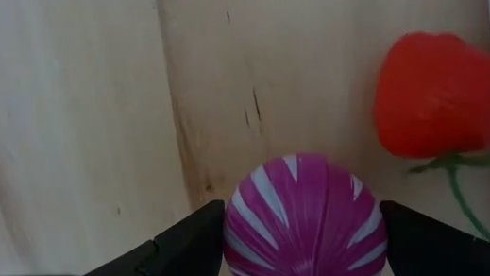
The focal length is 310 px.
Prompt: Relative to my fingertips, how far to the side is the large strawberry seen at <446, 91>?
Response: right 37 mm

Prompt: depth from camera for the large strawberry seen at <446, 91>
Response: 84 mm

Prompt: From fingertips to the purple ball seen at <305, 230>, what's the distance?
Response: 24 mm

